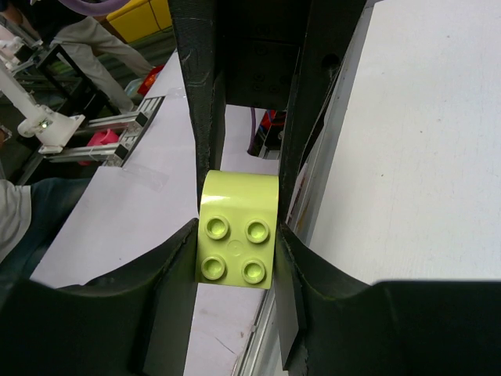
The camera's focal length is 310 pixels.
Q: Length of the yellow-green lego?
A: 1.9 inches
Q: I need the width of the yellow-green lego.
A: 1.2 inches
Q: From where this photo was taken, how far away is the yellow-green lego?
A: 4.9 inches
